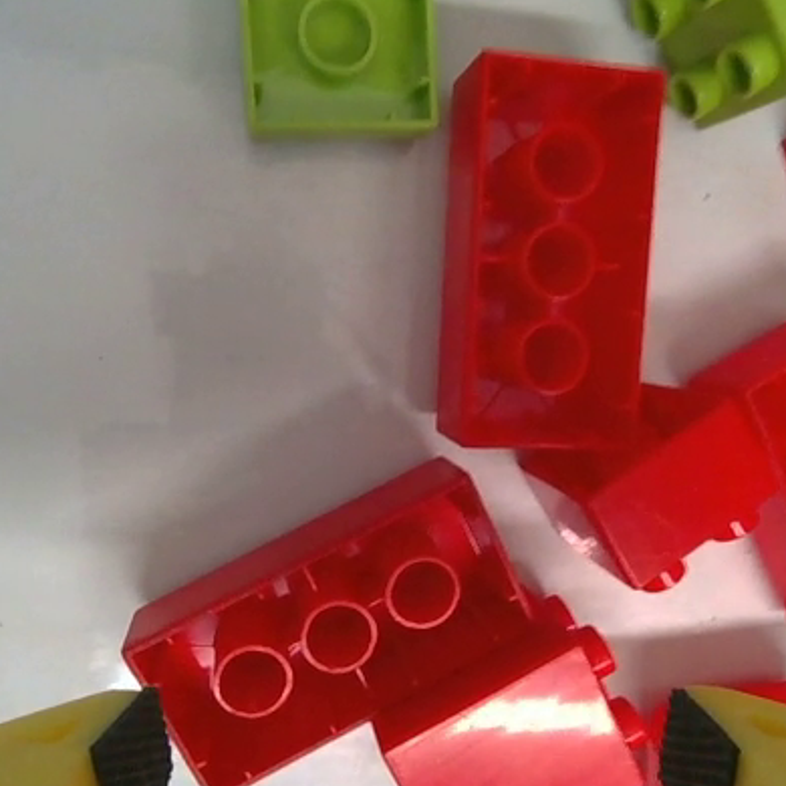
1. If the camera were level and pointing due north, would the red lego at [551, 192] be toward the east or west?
east
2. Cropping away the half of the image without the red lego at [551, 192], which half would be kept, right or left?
right
